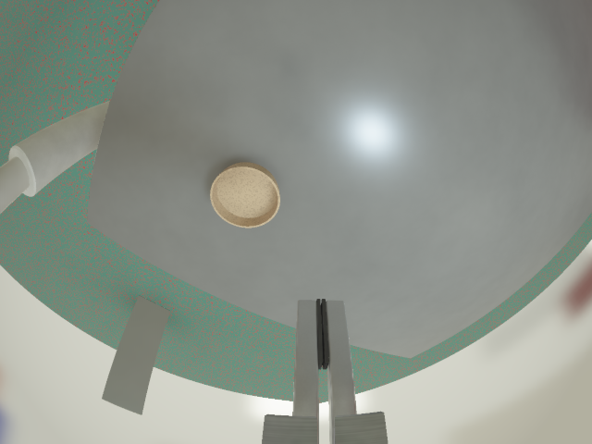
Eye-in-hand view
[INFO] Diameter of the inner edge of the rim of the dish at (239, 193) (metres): 0.066 meters
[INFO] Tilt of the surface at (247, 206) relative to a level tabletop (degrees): 0°
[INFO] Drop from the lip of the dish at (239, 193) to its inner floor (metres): 0.013 meters
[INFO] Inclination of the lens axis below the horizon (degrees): 53°
